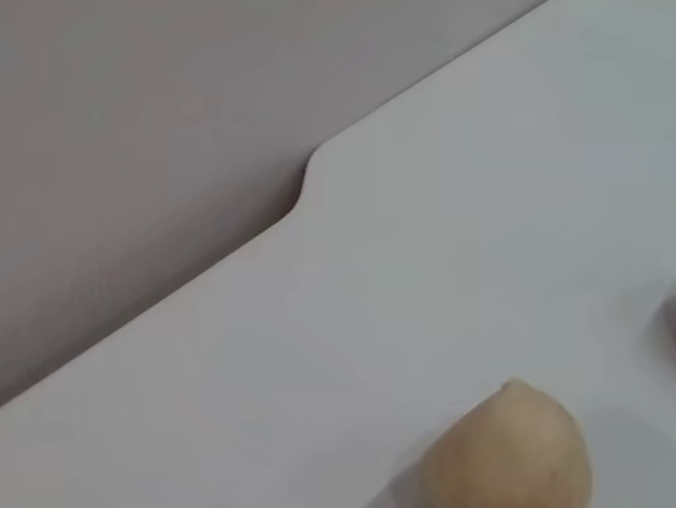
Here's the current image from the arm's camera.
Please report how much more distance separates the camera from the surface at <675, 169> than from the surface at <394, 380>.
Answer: Just about 13.1 centimetres.
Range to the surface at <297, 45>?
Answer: Depth: 43.3 centimetres.
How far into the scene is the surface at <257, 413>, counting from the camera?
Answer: 37.2 centimetres, roughly.
